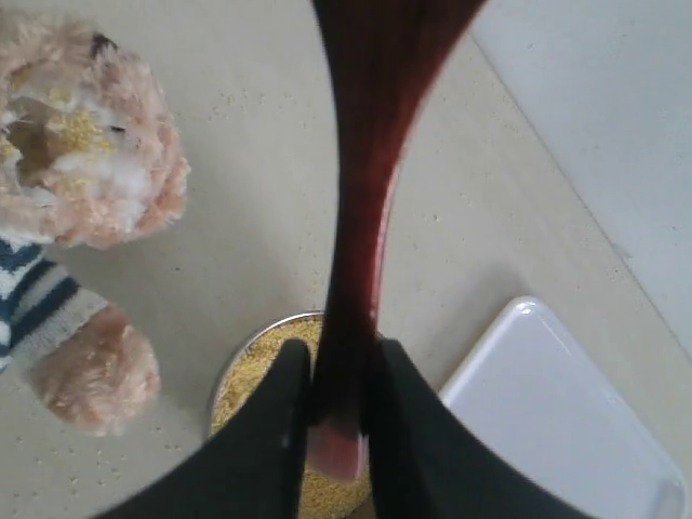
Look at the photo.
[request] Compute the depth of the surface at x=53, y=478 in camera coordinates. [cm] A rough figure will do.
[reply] Roughly 32 centimetres
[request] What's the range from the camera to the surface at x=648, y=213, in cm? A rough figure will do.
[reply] Roughly 50 centimetres
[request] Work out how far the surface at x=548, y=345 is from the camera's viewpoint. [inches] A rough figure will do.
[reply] Roughly 19 inches
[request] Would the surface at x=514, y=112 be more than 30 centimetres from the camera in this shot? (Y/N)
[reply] Y
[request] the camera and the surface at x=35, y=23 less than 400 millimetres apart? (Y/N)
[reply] Y
